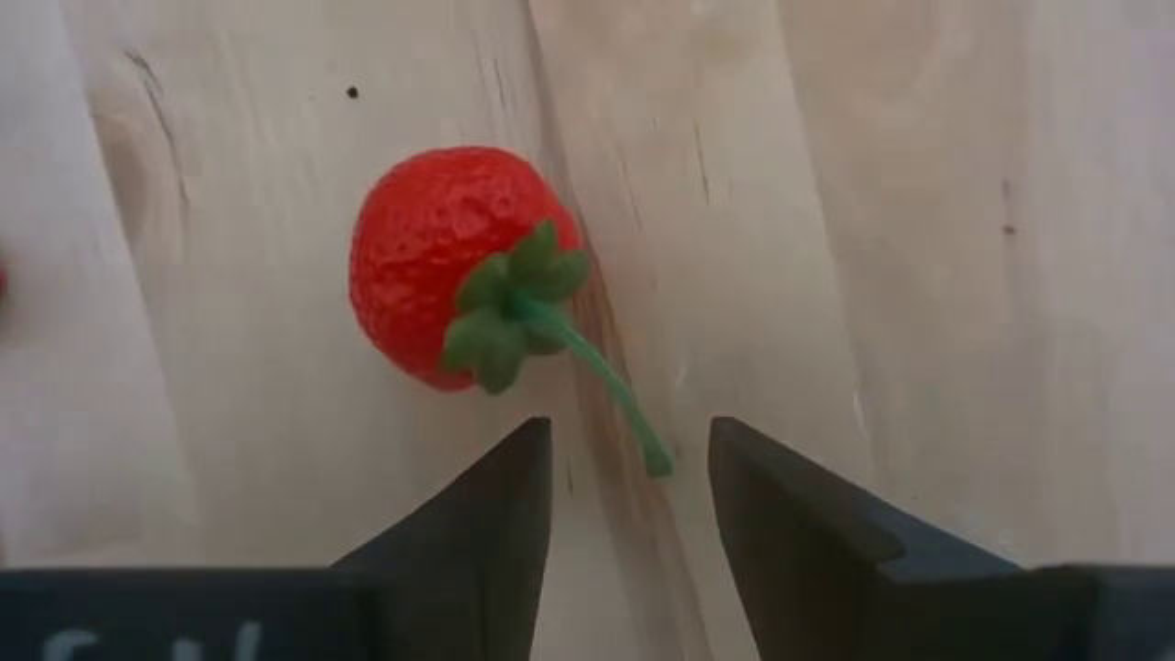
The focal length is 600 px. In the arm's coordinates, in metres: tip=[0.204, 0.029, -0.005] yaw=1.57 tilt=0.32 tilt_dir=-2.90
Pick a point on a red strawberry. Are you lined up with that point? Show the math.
Red strawberry: pixel (459, 267)
Where the gripper would land: (641, 424)
Gap right in the picture: about -0.027 m
Gap up in the picture: about 0.029 m
Picture right, in the arm's axes = (cos(yaw), sin(yaw)) = (cos(1.57), sin(1.57)) = (0.001, 1.000)
Picture up, in the arm's axes = (-sin(yaw), cos(yaw)) = (-1.000, 0.001)
Move = gap right * picture right + gap up * picture up = -0.027 * (0.001, 1.000) + 0.029 * (-1.000, 0.001) = (-0.029, -0.027) m
Target = tip + move = (0.204, 0.029) + (-0.029, -0.027) = (0.175, 0.002) m
Length of the move = sqrt((-0.029)^2 + (-0.027)^2) = 0.040 m
Lined up (within 0.02 m)? 0.040 >= 0.02, so no
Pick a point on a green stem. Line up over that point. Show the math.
Green stem: pixel (606, 375)
Where the gripper would land: (641, 424)
Gap right in the picture: about -0.006 m
Gap up in the picture: about 0.010 m
Picture right, in the arm's axes = (cos(yaw), sin(yaw)) = (cos(1.57), sin(1.57)) = (0.001, 1.000)
Picture up, in the arm's axes = (-sin(yaw), cos(yaw)) = (-1.000, 0.001)
Move = gap right * picture right + gap up * picture up = -0.006 * (0.001, 1.000) + 0.010 * (-1.000, 0.001) = (-0.010, -0.006) m
Target = tip + move = (0.204, 0.029) + (-0.010, -0.006) = (0.194, 0.023) m
Length of the move = sqrt((-0.010)^2 + (-0.006)^2) = 0.012 m
Lined up to begin with (within 0.02 m)? 0.012 < 0.02, so yes
